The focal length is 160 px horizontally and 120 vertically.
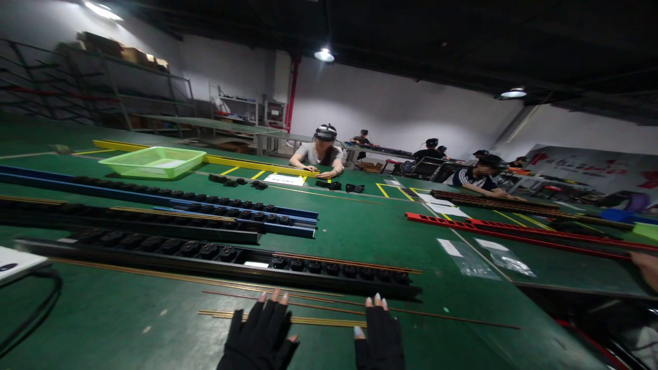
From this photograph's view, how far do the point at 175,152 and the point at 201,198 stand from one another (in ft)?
2.50

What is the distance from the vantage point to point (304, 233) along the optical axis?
541mm

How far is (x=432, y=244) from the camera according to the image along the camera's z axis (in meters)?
0.63

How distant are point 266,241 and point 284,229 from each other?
0.228 feet

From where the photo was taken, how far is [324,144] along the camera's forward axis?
1.44 meters

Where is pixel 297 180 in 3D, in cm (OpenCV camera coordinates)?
(-23.0, -3.5, 105.6)

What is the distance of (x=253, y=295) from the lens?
1.156ft

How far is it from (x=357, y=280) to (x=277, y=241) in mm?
277

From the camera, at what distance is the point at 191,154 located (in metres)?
1.03

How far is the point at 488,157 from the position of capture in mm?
1868

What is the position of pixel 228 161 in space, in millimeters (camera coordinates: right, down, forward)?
(-683, -197, 1051)

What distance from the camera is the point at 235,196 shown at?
0.73m

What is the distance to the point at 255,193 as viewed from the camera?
0.80 m

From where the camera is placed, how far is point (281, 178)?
102.2cm

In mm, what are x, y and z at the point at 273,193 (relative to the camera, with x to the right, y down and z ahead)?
(-307, 65, 838)
